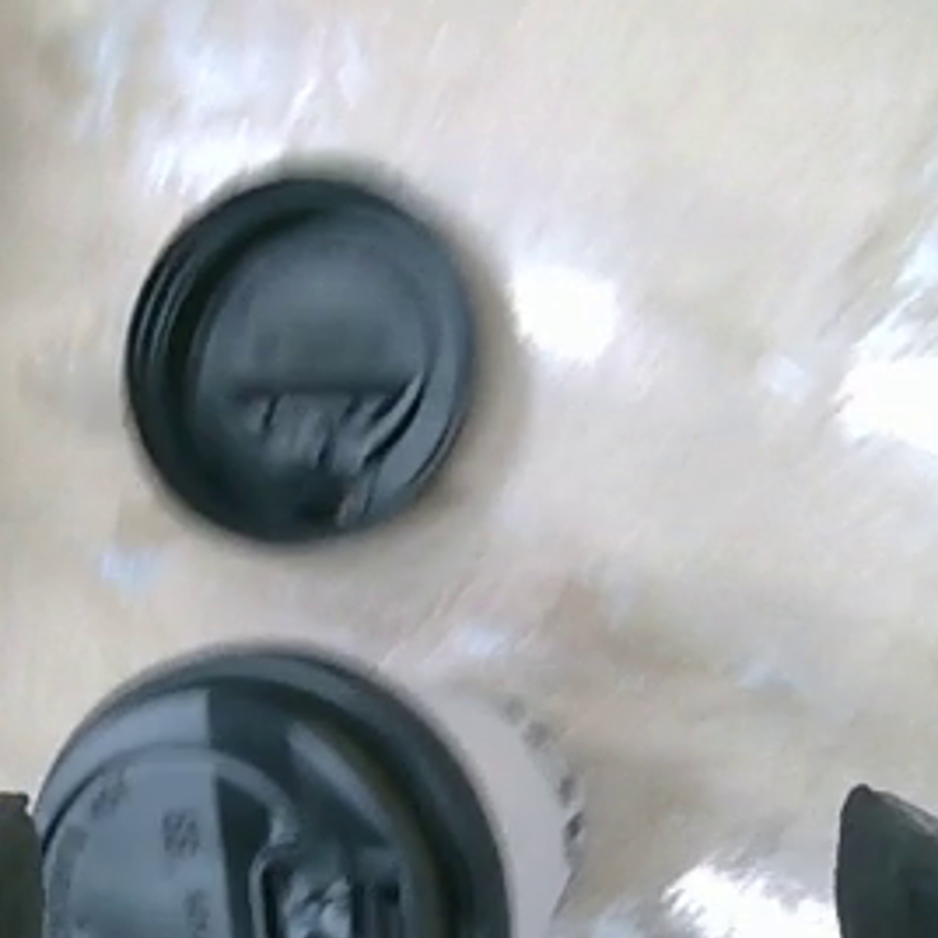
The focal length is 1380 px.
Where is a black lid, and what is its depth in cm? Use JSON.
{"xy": [299, 355], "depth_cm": 34.0}
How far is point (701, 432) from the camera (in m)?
0.311
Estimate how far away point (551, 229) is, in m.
0.322
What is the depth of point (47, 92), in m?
0.371
